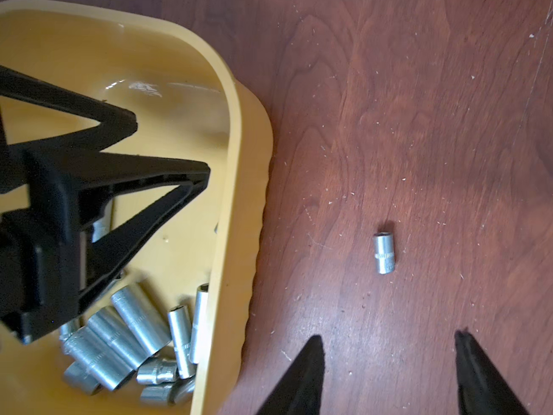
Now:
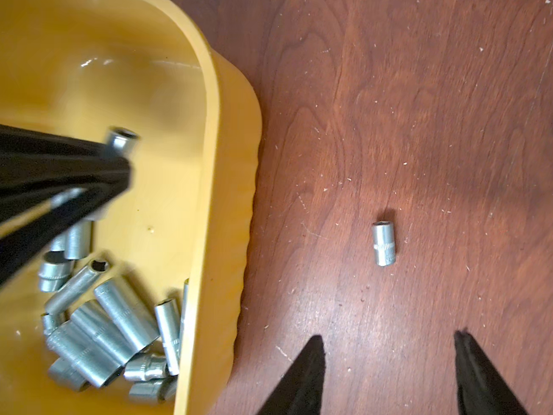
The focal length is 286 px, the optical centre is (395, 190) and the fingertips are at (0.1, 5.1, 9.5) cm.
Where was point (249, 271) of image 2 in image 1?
[257, 279]
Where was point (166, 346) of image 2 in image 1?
[177, 351]
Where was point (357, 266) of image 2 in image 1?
[359, 274]
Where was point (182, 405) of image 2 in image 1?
[198, 405]
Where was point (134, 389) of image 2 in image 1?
[145, 392]
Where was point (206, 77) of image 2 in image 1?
[229, 101]
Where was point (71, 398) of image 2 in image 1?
[84, 401]
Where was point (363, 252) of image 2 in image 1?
[364, 261]
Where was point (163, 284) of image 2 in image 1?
[176, 291]
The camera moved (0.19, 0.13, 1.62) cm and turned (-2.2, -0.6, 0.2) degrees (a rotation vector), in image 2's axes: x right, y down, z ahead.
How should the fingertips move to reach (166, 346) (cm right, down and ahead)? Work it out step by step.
Same point in image 1: (177, 351)
Lens distortion: small
Corrected for the turn = (177, 351) rotated by (2.2, 0.6, -0.2) degrees = (187, 336)
Parallax in x = 187 − 166 = 21 px
Pixels from centre = 187 − 395 = -208 px
Depth = (focal length × move right − pixels from centre × move ahead) ÷ parallax = (286 × 0.19 − (-208) × 1.62) ÷ 21 = (54.34 − (-336.96)) ÷ 21 = 391.3 ÷ 21 = 18.6 cm
Right of the camera ≈ -14.9 cm
Down from the camera ≈ 9.5 cm
From the fingertips = (right, down, depth) − fingertips = (-14.9, 9.5, 18.6) − (0.1, 5.1, 9.5) = (-15.0, 4.4, 9.1) cm
Between the fingers? no
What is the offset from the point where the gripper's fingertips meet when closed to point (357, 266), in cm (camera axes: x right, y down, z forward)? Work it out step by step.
Same point in image 1: (359, 274)
Lens distortion: small
Corrected for the turn = (359, 274) rotated by (2.2, 0.6, -0.2) degrees = (363, 262)
Parallax in x = 363 − 357 = 6 px, too small to triangulate
Depth by eye ≈ 19.0 cm
Right of the camera ≈ -2.5 cm
Down from the camera ≈ 4.7 cm
From the fingertips = (right, down, depth) − fingertips = (-2.5, 4.7, 19.0) − (0.1, 5.1, 9.5) = (-2.6, -0.4, 9.5) cm
Between the fingers? no
